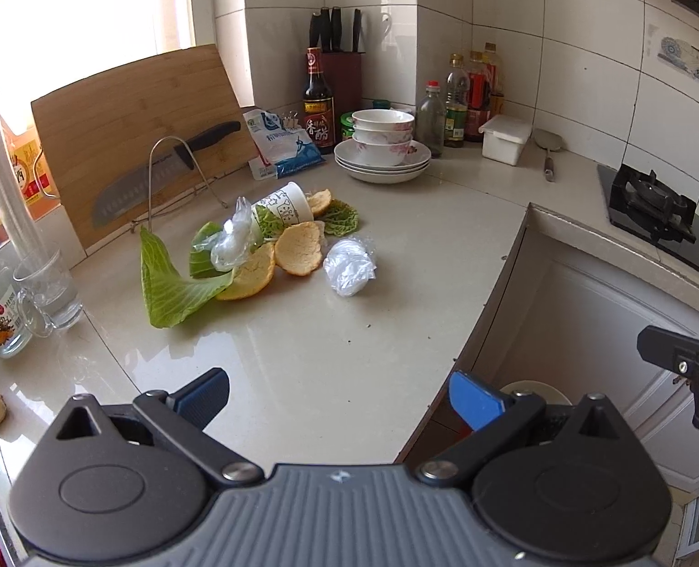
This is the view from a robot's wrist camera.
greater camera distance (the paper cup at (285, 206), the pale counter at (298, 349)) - the paper cup
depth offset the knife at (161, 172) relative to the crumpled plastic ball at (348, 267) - 3.7 inches
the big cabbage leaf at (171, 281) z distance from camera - 14.3 inches
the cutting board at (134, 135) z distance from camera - 15.9 inches
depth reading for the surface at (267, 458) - 9.3 inches
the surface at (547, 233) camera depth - 22.5 inches
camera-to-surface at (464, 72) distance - 25.5 inches
